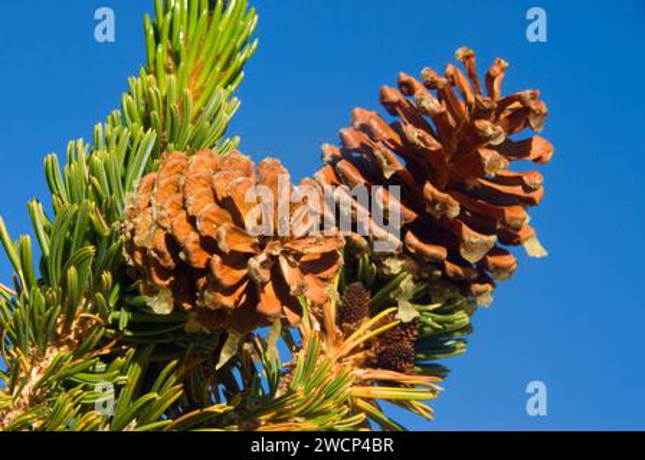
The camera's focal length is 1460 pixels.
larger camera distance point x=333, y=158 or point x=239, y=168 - Point x=333, y=158.
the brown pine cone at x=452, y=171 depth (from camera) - 40.8 centimeters.
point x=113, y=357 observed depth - 36.7 centimeters.
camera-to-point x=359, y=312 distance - 40.2 centimeters.
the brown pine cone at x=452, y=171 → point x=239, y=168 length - 7.4 centimeters.
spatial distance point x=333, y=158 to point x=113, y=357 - 9.1 centimeters.
